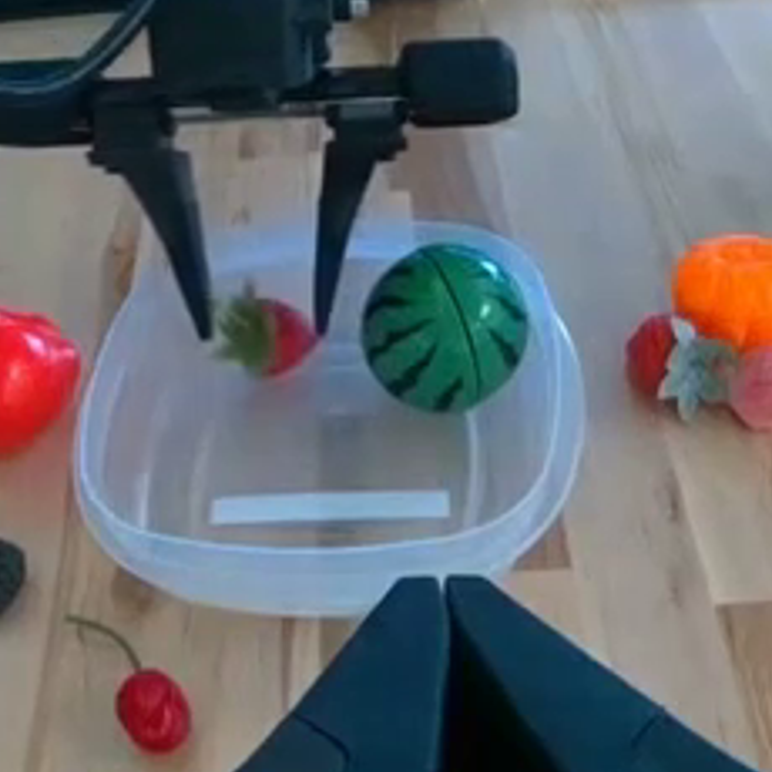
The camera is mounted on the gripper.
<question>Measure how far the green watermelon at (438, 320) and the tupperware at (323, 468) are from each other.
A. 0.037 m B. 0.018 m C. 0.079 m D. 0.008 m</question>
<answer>C</answer>
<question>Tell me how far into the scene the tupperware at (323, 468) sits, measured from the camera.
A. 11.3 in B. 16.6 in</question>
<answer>B</answer>
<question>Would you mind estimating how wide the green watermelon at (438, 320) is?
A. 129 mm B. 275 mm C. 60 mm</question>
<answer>C</answer>
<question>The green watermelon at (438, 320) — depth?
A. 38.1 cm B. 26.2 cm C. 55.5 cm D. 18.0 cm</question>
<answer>A</answer>
